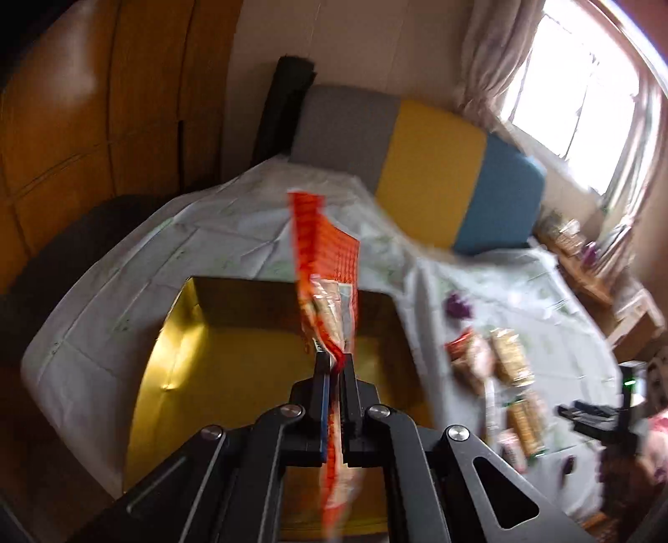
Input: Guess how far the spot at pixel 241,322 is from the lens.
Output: 31.6 centimetres.
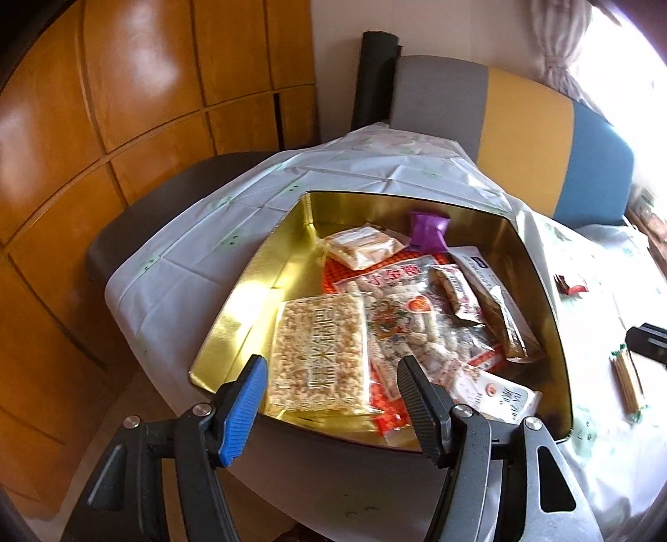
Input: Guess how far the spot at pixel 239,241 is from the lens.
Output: 33.9 centimetres.
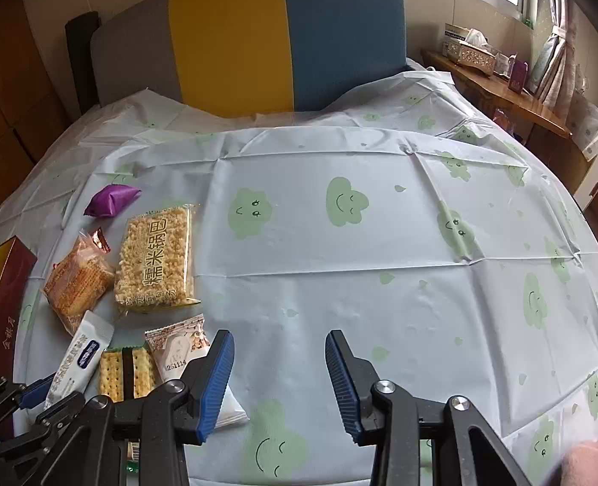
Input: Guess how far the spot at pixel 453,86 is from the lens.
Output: 56.2 centimetres.
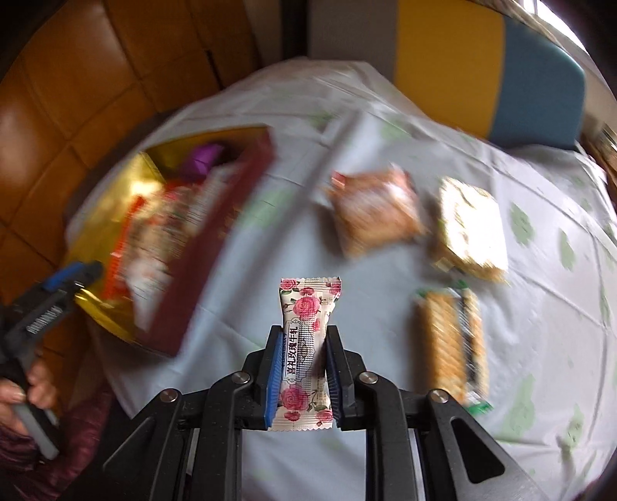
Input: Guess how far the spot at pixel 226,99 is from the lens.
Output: 47.2 centimetres.
